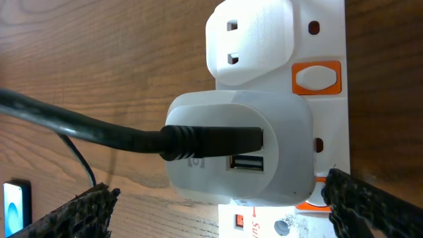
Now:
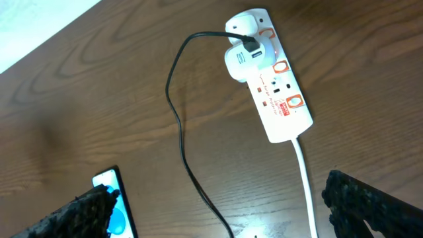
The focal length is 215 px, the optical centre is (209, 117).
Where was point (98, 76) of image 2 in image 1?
[33, 39]
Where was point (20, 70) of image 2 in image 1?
out of view
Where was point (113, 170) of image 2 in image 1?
[21, 189]
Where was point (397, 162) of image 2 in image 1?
out of view
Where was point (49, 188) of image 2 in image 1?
out of view
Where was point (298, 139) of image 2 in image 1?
out of view
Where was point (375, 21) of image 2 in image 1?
out of view
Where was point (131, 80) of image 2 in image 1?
[64, 63]
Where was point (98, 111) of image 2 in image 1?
[25, 92]
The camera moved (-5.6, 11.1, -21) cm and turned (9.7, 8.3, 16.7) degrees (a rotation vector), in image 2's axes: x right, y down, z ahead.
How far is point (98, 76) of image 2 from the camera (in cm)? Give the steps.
Same point in image 1: (33, 39)
Lens distortion: small
Without the rotation = (33, 39) rotated by (-9.7, -8.3, -16.7) degrees = (-32, 133)
Parallax in x = -32 - 98 = -130 px
Pixels from centre = -32 - 209 = -241 px
Depth = (focal length * move right - pixels from centre * move ahead) / parallax = (215 * (-5.6) - (-241) * (-21)) / (-130) = (-1204 - 5061) / (-130) = -6265 / (-130) = 48.2 cm
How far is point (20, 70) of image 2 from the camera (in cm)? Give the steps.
Same point in image 1: out of view, so can't triangulate
Depth: about 59.1 cm
